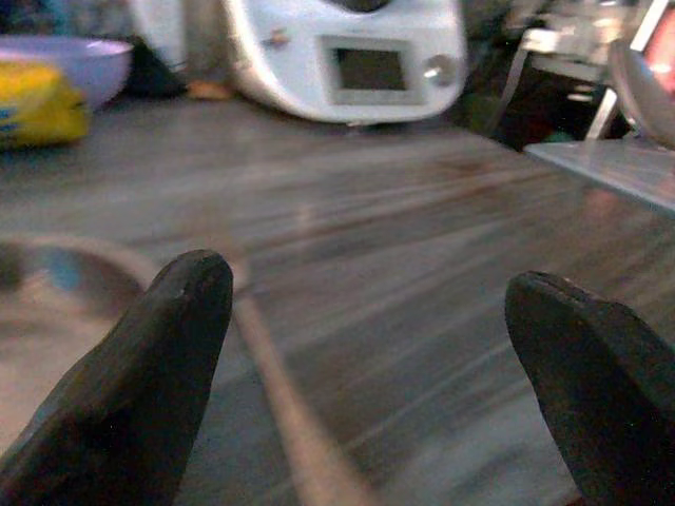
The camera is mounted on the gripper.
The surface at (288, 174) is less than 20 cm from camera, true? no
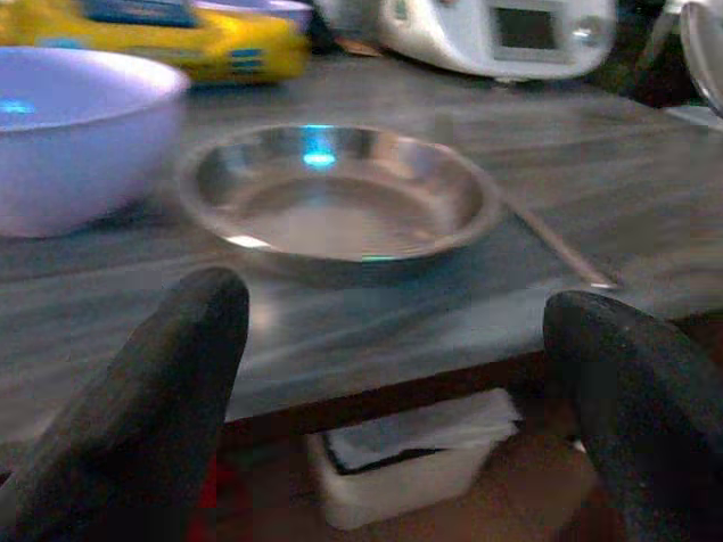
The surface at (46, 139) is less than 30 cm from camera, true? yes
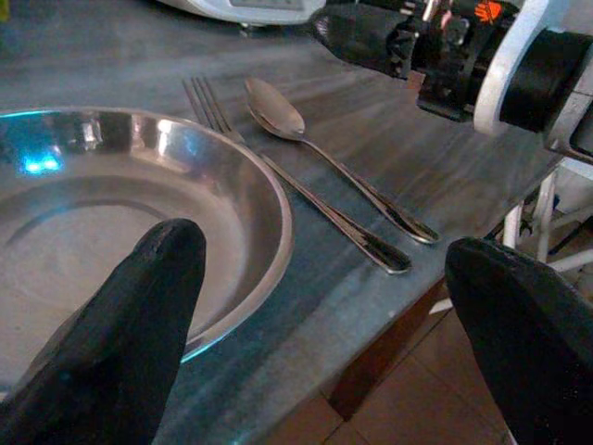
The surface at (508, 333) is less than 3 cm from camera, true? no
